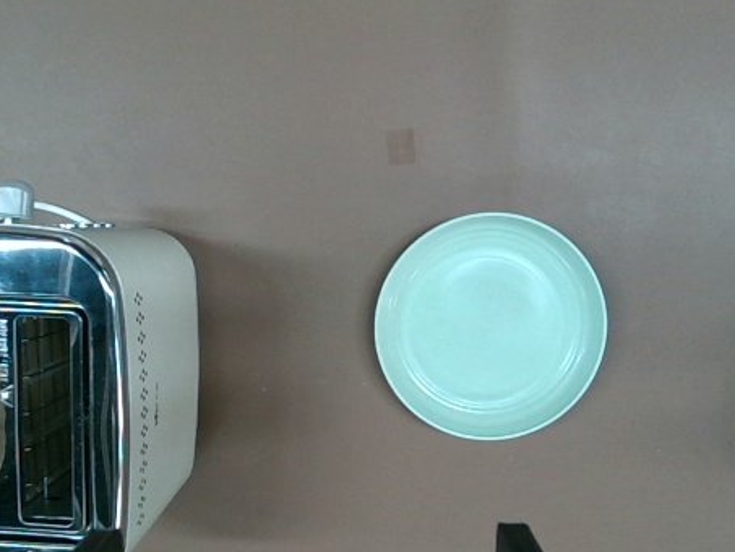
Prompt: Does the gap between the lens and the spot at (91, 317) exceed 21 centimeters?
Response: Yes.

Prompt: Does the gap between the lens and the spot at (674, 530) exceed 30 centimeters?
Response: Yes.

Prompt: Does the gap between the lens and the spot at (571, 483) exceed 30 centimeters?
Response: Yes.

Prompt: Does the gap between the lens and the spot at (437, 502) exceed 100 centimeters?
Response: No.

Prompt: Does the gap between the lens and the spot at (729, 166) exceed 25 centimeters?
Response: Yes.

